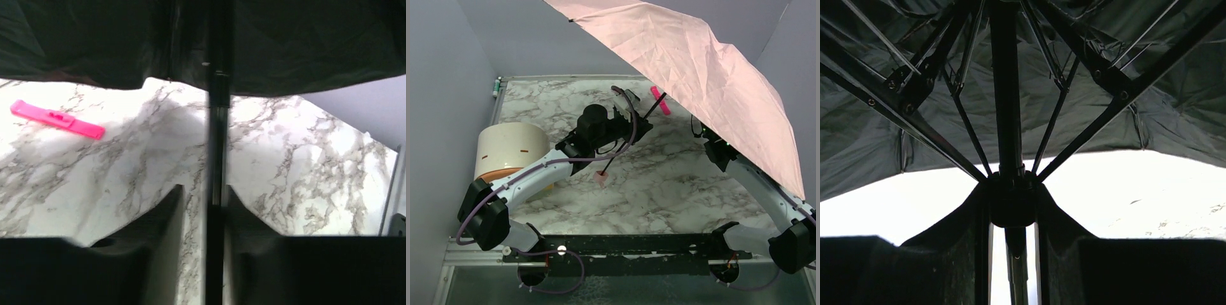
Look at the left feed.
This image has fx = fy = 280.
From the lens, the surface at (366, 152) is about 0.58 metres away.
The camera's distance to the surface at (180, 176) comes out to 0.47 metres.
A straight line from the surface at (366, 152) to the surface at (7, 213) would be 0.67 metres long.
